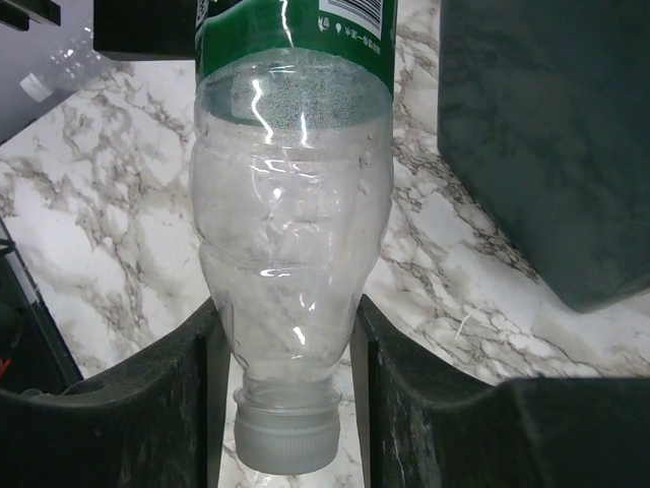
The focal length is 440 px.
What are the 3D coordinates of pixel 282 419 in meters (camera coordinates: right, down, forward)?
(-0.011, 0.047, 0.116)

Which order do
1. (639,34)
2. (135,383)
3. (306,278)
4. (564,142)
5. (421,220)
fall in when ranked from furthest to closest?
(421,220) → (564,142) → (639,34) → (306,278) → (135,383)

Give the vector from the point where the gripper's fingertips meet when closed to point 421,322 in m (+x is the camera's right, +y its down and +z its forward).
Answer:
(0.097, 0.050, 0.240)

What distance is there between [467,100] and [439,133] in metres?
0.09

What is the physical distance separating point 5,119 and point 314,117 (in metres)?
0.64

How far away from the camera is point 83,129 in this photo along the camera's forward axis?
0.54 metres

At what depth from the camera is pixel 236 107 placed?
4.30 inches

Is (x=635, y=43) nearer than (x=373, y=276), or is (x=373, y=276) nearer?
(x=635, y=43)

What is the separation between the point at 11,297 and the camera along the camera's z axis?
0.45m

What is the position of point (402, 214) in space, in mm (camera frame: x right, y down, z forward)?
(75, -29, 431)

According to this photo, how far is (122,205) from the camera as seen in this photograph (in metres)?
0.48

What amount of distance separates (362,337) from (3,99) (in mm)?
648

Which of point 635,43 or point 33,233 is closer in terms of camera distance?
point 635,43

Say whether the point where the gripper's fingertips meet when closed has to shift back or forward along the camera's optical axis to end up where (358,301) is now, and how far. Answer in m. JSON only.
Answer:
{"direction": "back", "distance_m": 0.021}

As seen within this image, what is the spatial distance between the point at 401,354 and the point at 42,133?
61.2 cm

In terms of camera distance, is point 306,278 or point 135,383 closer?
point 135,383

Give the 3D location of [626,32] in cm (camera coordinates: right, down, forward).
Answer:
(12.0, -8.4, 17.8)

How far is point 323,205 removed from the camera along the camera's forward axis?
11.2 cm

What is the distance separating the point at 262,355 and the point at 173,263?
360mm

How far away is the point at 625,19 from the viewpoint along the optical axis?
17.5 cm

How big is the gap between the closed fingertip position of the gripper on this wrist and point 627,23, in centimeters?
16.9

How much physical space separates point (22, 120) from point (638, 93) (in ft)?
2.22

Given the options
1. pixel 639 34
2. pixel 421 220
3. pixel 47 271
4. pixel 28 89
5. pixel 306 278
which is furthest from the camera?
pixel 28 89

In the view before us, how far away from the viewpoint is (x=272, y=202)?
109 millimetres

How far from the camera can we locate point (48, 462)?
4.3cm

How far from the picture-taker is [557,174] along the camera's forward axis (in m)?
0.28

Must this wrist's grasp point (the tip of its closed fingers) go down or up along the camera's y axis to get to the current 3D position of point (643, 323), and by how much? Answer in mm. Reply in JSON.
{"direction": "down", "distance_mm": 46}
